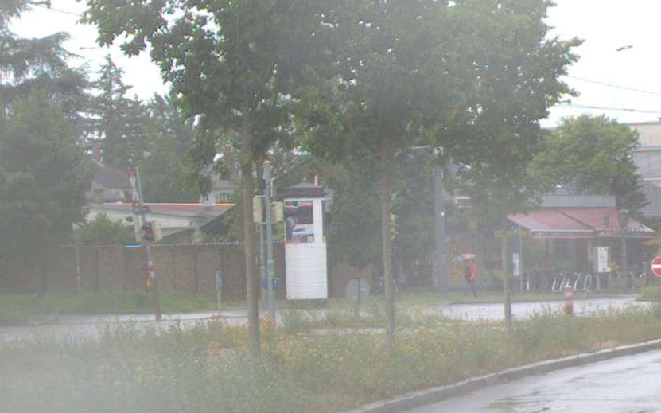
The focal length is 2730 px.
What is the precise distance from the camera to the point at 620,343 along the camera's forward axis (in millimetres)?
42440

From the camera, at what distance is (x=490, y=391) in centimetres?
3144

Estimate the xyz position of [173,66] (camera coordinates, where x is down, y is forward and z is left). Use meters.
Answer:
(-1.34, 26.38, 1.52)

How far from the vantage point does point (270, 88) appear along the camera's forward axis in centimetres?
2680

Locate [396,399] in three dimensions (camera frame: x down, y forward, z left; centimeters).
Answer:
(193, 2744, -66)

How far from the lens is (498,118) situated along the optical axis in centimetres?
3994

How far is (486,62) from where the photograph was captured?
32.8m

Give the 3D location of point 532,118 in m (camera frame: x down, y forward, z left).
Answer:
(-1.30, 40.45, -3.00)

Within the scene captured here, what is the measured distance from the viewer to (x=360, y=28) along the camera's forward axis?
89.5ft

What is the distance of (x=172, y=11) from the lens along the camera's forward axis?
86.9 feet

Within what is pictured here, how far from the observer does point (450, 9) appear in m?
32.3

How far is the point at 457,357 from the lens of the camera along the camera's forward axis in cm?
3396
